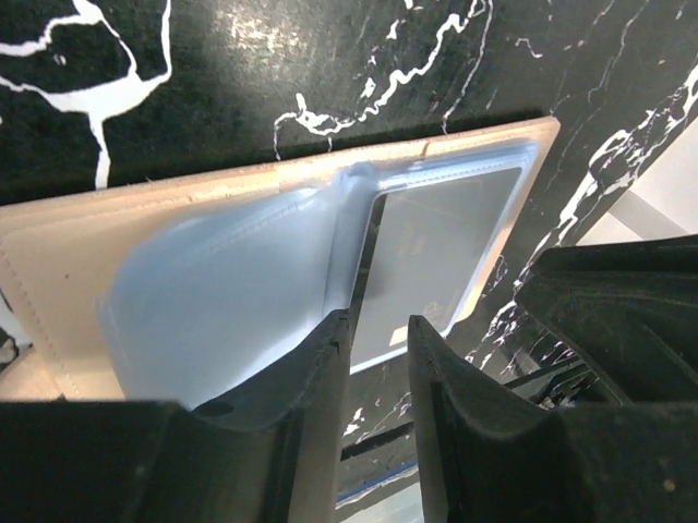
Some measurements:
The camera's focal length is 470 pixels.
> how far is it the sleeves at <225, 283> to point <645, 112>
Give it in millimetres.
179 mm
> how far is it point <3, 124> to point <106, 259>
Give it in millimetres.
33 mm
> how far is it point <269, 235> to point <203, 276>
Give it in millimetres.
19 mm
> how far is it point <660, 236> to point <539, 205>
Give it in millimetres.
63 mm
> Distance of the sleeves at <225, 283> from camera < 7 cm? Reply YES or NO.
NO
